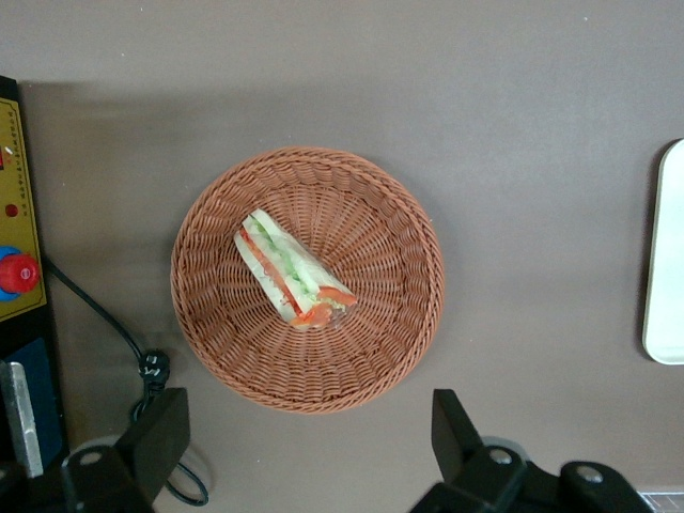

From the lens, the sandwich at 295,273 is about 38.9 cm away.
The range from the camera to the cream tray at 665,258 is 47.6 cm.
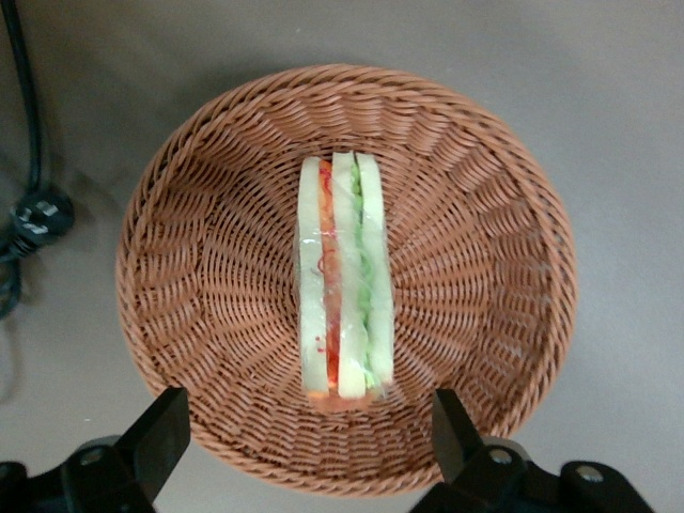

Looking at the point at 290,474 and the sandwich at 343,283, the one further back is the point at 290,474.
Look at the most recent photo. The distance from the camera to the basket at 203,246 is 30.4 cm.
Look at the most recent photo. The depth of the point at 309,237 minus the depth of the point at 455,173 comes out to -3.9 cm.
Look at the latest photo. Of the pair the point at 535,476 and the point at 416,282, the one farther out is the point at 416,282.
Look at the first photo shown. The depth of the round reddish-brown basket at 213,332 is 47.6 cm.
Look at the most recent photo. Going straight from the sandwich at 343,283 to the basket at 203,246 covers 13.7 cm.
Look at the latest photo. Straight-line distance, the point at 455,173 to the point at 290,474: 24.2 cm.
